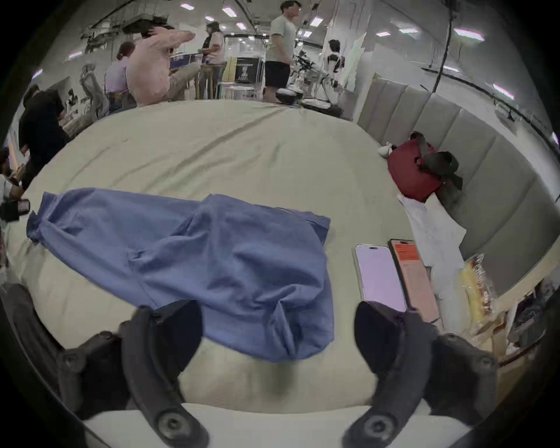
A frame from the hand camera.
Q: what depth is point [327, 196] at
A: about 11.7 inches
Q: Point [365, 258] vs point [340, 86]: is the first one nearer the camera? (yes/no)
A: yes
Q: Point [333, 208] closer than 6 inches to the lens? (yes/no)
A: no
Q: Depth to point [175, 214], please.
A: about 8.0 inches
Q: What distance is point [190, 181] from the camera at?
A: about 10.1 inches
